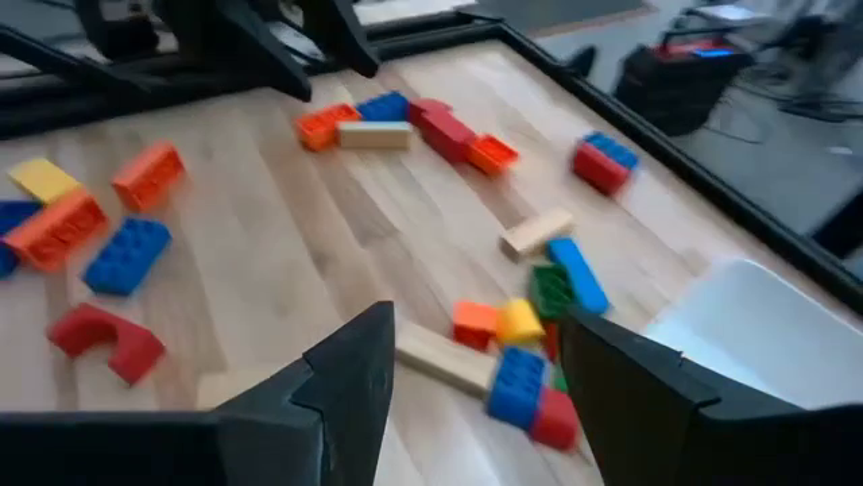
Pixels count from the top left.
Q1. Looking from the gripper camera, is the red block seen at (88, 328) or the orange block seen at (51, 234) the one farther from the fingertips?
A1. the orange block

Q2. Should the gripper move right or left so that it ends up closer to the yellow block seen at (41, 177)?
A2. left

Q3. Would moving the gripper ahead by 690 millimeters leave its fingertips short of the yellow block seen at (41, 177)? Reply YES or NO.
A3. NO

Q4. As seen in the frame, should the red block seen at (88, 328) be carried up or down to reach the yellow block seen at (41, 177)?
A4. up

